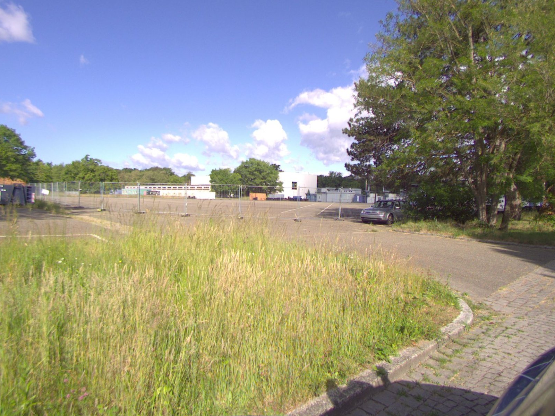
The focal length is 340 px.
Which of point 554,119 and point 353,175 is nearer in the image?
point 554,119

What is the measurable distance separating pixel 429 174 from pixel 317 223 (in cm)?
776

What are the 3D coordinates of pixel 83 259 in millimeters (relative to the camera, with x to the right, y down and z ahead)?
(-2696, 685, 4609)

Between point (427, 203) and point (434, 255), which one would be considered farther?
point (427, 203)

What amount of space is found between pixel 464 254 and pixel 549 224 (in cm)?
1353

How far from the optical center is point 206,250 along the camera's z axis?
5.20m

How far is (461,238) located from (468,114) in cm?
481

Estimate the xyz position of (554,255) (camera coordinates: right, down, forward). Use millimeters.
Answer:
(8036, 1333, 10672)

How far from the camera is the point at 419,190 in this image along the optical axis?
737 inches

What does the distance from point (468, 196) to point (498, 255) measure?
27.4 ft

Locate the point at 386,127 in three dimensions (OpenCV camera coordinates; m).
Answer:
(7.58, -5.45, 24.64)

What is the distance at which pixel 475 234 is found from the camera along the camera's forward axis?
48.1 feet

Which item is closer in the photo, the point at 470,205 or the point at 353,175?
the point at 470,205

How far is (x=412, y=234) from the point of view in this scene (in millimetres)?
15450

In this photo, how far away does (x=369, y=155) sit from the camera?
81.2ft

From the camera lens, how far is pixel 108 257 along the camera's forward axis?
14.7ft

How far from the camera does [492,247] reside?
11803 mm

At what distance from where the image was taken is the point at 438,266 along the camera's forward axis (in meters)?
8.09

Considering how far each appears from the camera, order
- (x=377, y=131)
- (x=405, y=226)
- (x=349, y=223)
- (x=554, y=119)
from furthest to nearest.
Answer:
(x=377, y=131) > (x=349, y=223) > (x=405, y=226) > (x=554, y=119)

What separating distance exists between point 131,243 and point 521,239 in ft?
46.8

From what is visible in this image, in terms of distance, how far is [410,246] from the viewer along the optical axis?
10.9 m

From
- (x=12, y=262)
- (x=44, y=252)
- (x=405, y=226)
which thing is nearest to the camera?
(x=12, y=262)

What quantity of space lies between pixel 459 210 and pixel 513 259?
30.2ft
